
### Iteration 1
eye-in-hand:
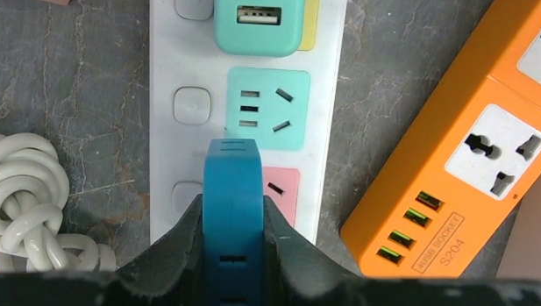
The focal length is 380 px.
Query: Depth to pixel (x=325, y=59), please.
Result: Roughly 156 mm from the viewpoint.
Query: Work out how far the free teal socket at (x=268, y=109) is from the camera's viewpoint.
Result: It's about 160 mm away.
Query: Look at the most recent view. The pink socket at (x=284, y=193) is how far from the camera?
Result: Around 171 mm.
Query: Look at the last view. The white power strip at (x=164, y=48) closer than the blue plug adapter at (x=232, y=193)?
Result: Nope.

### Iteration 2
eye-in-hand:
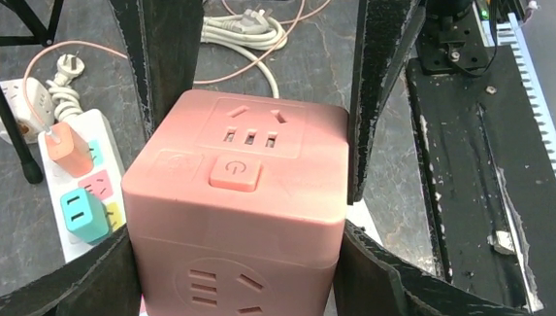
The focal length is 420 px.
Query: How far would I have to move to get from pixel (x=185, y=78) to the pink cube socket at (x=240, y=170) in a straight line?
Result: roughly 56 mm
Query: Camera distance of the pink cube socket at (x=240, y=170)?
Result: It's about 111 mm away.
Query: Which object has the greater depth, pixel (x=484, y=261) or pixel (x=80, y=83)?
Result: Farther: pixel (x=80, y=83)
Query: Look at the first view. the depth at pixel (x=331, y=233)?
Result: That's 212 mm.

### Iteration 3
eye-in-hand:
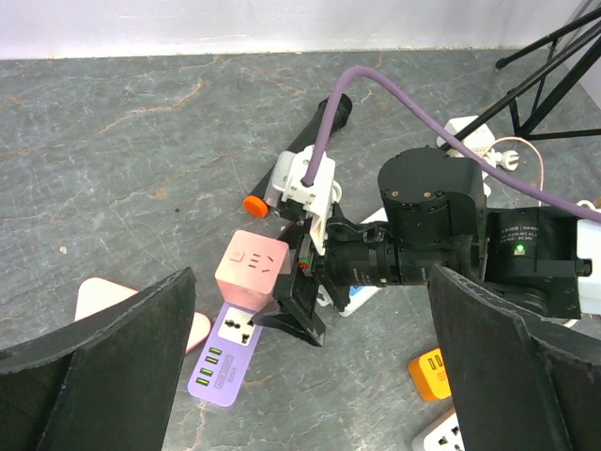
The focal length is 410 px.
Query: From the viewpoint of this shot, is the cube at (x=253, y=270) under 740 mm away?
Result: Yep.
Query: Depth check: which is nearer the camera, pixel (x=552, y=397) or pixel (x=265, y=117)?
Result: Pixel (x=552, y=397) is closer.
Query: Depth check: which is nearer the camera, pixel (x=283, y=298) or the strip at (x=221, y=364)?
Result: It looks like pixel (x=283, y=298) is nearer.

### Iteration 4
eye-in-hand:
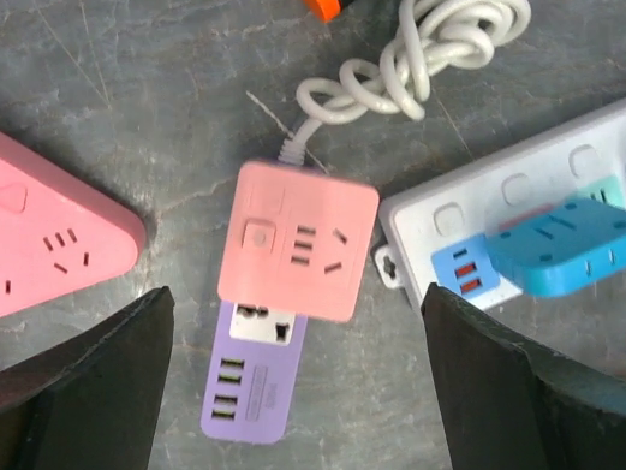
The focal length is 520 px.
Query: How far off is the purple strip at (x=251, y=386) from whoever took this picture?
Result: Its depth is about 289 mm.
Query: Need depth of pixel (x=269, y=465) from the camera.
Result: Estimated at 333 mm.
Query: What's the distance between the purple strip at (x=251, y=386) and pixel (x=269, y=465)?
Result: About 79 mm apart.

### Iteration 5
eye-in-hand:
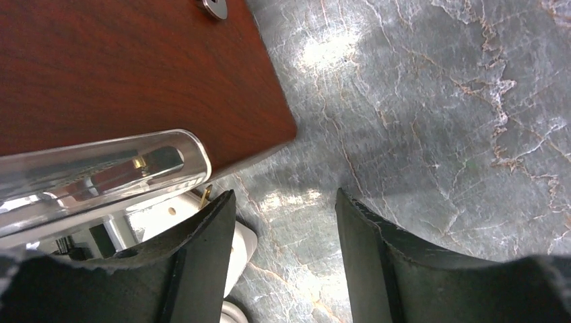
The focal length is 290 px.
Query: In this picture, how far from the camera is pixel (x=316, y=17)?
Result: Around 128 mm.
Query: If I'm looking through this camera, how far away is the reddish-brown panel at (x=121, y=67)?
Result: Its depth is about 71 mm.
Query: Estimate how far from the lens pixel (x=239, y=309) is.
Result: Estimated at 192 mm.

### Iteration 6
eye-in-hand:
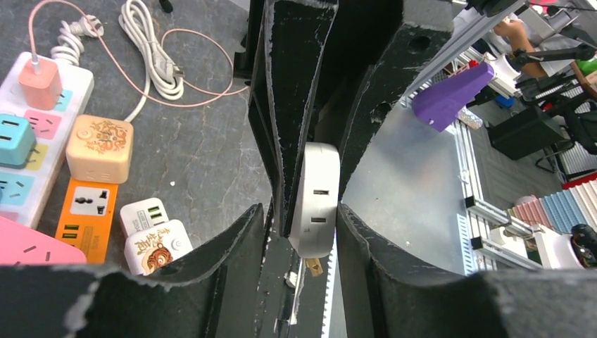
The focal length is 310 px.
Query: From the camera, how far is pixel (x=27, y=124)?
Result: I'd estimate 315 mm.
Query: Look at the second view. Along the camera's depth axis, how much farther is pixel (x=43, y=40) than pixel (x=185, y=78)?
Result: Around 391 mm, I think.
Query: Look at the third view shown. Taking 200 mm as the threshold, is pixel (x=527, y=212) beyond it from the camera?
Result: Yep.
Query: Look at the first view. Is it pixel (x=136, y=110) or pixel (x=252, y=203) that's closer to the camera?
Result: Pixel (x=252, y=203).
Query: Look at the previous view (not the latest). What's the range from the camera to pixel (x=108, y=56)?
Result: Pixel (x=108, y=56) sits about 69 mm away.
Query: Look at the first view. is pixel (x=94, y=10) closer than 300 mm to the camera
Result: Yep.
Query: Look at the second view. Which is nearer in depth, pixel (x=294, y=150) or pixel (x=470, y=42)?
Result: Pixel (x=294, y=150), I think.
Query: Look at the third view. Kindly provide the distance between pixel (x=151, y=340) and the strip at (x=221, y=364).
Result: Looks like 320 mm.
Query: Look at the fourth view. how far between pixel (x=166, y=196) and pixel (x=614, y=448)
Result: About 266 mm apart.
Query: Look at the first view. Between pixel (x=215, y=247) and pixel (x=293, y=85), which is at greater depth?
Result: I think pixel (x=293, y=85).
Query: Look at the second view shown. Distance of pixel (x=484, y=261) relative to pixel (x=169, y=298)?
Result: Just about 348 mm.
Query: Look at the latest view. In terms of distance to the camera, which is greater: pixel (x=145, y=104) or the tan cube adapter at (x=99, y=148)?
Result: pixel (x=145, y=104)
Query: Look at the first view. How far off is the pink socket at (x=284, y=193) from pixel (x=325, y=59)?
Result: Around 60 mm, point to point.
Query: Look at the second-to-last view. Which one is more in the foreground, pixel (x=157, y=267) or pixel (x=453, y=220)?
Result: Pixel (x=157, y=267) is closer to the camera.
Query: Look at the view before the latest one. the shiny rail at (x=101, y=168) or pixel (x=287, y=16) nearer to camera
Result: The shiny rail at (x=101, y=168) is in front.
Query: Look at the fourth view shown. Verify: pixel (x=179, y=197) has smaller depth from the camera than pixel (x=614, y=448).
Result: Nope.
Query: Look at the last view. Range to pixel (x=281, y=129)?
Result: Pixel (x=281, y=129) sits about 131 mm away.
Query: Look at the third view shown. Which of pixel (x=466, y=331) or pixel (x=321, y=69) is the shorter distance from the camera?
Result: Pixel (x=466, y=331) is closer.
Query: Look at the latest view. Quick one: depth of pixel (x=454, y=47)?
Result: Close to 734 mm.
